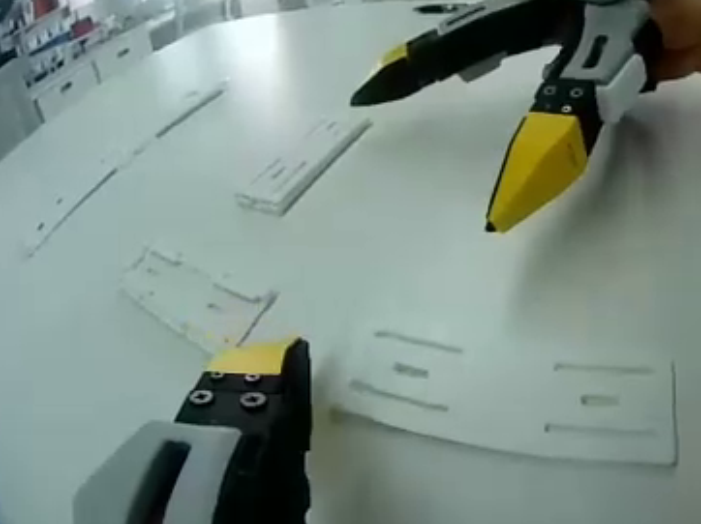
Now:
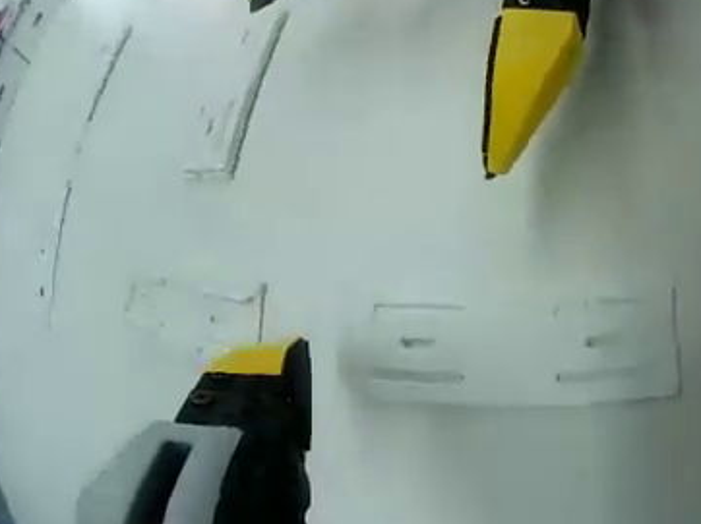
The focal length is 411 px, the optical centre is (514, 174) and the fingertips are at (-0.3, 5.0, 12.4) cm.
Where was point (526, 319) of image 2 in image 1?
[523, 371]
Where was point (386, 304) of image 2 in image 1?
[387, 333]
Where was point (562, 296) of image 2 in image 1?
[561, 357]
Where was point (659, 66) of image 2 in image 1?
[662, 202]
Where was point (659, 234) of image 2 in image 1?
[658, 321]
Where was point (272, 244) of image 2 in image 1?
[299, 266]
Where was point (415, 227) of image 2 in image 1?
[436, 282]
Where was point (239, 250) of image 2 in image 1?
[266, 262]
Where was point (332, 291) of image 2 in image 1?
[343, 312]
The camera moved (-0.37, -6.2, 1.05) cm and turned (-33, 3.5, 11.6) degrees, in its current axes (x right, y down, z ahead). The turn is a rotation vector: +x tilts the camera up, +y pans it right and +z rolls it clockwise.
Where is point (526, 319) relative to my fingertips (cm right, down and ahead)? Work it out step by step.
Match in image 1: (523, 371)
Lens distortion: significant, but it mostly cancels in the depth
With the camera's turn undone = (523, 371) rotated by (33, -3.5, -11.6) degrees = (510, 119)
Parallax in y = 119 - 319 = -200 px
Pixels from centre = 119 - 174 = -55 px
Depth = (focal length * move down - pixels from centre * move ahead) / parallax = (411 * (-6.2) - (-55) * 1.05) / (-200) = (-2548.2 - (-57.75)) / (-200) = -2490.45 / (-200) = 12.5 cm
Right of the camera ≈ 0.4 cm
Down from the camera ≈ 4.6 cm
From the fingertips = (right, down, depth) - fingertips = (0.4, 4.6, 12.5) - (-0.3, 5.0, 12.4) = (0.7, -0.4, 0.1) cm
If I closed now, would that point be between the fingertips? yes
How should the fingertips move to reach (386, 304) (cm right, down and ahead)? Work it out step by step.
Match in image 1: (387, 333)
Lens distortion: significant, but it mostly cancels in the depth
With the camera's turn undone = (387, 333) rotated by (33, -3.5, -11.6) degrees = (377, 114)
Parallax in y = 114 - 304 = -190 px
Pixels from centre = 114 - 174 = -60 px
Depth = (focal length * move down - pixels from centre * move ahead) / parallax = (411 * (-6.2) - (-60) * 1.05) / (-190) = (-2548.2 - (-63)) / (-190) = -2485.2 / (-190) = 13.1 cm
Right of the camera ≈ -4.4 cm
Down from the camera ≈ 4.5 cm
From the fingertips = (right, down, depth) - fingertips = (-4.4, 4.5, 13.1) - (-0.3, 5.0, 12.4) = (-4.1, -0.5, 0.7) cm
If I closed now, would that point be between the fingertips? maybe
